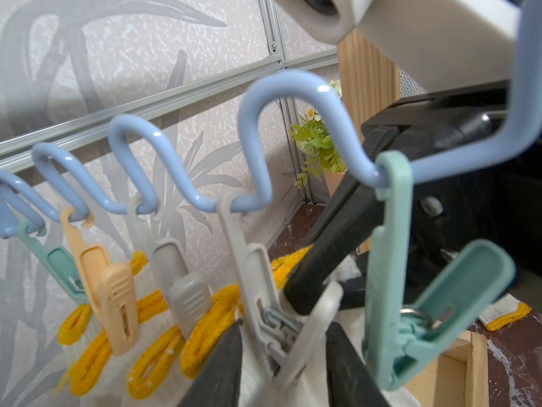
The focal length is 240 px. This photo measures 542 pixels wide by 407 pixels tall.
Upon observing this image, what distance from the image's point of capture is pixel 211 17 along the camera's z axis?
477 mm

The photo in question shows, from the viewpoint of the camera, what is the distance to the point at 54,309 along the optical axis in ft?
1.08

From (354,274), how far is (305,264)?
2.5 cm

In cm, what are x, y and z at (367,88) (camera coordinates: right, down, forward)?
(8.4, -9.3, 20.3)

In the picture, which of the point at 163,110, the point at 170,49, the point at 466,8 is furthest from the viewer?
the point at 170,49

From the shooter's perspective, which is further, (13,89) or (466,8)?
(13,89)

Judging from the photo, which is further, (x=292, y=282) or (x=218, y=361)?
(x=292, y=282)

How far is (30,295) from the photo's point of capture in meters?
0.31

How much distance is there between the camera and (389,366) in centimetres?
7.5

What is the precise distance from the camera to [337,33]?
80 millimetres

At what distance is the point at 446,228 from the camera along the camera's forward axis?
0.260ft

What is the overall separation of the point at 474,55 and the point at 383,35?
30mm

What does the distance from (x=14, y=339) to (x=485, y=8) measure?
0.47 meters

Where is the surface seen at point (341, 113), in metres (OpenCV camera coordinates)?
(0.015, -0.018, 0.049)

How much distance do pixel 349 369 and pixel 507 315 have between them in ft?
1.46

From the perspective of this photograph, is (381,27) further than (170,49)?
No

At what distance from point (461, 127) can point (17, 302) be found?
1.453 feet

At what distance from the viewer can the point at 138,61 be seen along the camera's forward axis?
1.252 ft

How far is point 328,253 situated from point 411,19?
0.254 ft

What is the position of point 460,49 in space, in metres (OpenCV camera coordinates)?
(0.060, -0.046, 0.073)

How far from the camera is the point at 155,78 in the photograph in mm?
405

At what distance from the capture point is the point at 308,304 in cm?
10.0

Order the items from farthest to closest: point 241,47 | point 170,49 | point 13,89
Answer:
point 241,47 > point 170,49 > point 13,89
